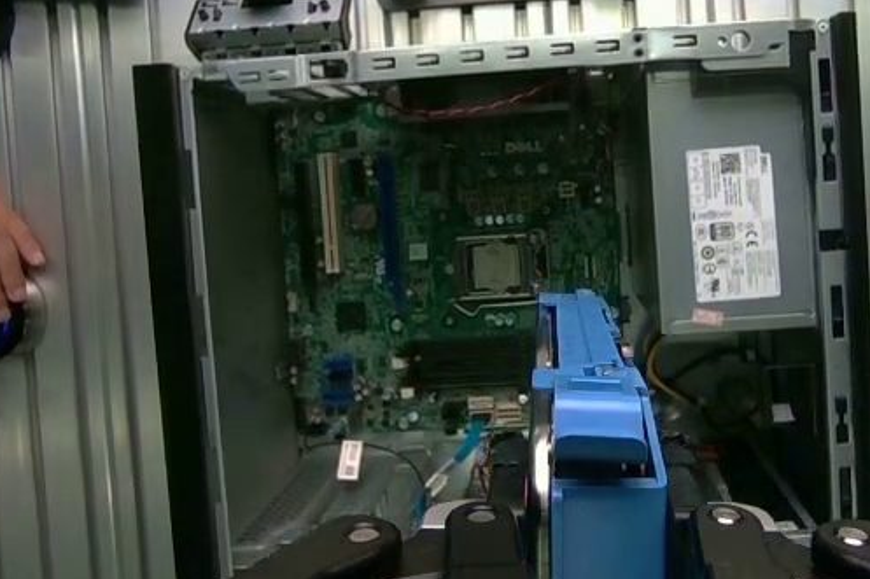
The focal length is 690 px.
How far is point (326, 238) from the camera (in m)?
0.49
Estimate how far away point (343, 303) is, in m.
0.50
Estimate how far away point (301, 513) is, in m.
0.42
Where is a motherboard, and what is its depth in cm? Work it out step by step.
Location: (427, 230)
Edges: (285, 273), (620, 253)
Apparent size = √((620 − 285)² + (273 − 253)²) = 336 px
Actual size ≈ 24.4 cm
Distance from the camera = focal length × actual size / apparent size = 690 × 24.4 / 336 = 50.1 cm
